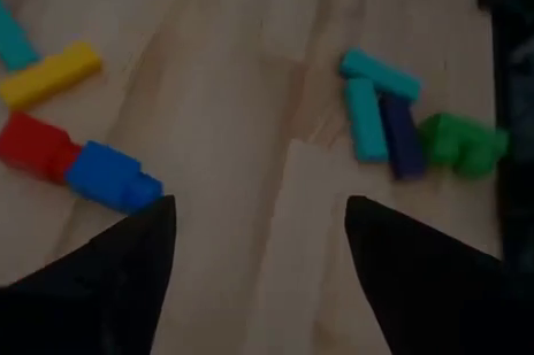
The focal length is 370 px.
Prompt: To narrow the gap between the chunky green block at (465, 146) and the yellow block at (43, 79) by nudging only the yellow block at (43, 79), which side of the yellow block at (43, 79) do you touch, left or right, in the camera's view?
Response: left

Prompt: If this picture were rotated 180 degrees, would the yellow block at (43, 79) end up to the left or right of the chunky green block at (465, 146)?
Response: right

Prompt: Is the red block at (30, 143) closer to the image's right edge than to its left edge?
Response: no

